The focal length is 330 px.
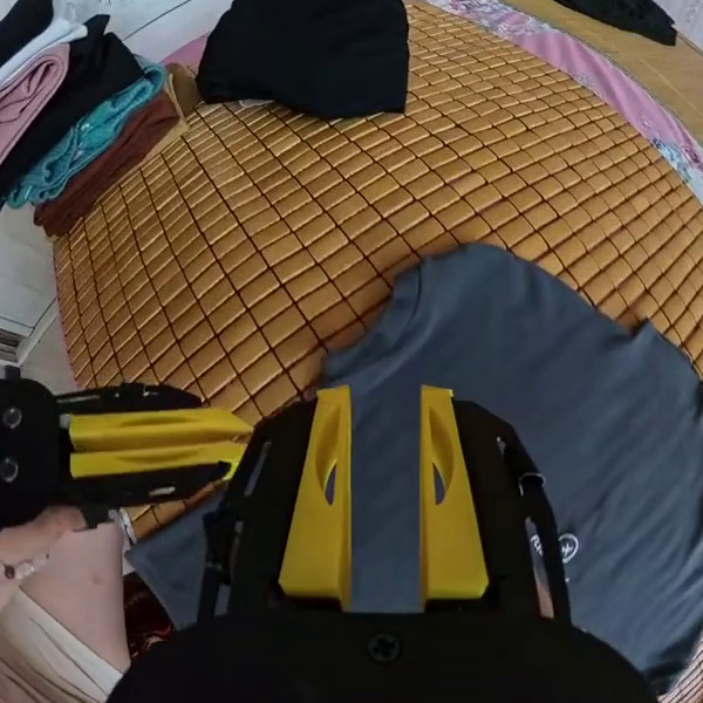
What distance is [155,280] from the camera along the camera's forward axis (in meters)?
0.342

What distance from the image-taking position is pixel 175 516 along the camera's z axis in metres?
0.268

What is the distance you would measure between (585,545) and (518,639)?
0.277 meters

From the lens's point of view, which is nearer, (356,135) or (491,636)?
(491,636)

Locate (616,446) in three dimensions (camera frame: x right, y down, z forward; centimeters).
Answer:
(24.2, 8.1, 23.0)

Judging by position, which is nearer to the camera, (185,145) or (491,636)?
(491,636)

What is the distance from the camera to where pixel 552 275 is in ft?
0.925

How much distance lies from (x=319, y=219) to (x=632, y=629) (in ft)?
1.749

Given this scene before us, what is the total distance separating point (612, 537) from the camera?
0.207 meters

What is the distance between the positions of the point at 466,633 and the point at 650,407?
33.5cm

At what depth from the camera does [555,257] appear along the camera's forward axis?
28.9 centimetres

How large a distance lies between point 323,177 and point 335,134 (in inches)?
3.09

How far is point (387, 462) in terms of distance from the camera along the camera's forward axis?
25.2cm

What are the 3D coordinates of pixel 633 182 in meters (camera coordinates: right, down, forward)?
(0.363, -0.240, 0.306)

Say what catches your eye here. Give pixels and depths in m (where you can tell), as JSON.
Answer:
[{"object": "gray sleeveless shirt", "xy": [584, 425], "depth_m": 0.240}, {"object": "bamboo mat", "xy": [291, 215], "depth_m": 0.338}, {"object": "folded black garment", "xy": [314, 45]}]

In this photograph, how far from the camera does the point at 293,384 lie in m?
0.286

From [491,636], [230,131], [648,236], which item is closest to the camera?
[491,636]

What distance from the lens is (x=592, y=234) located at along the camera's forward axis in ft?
0.957
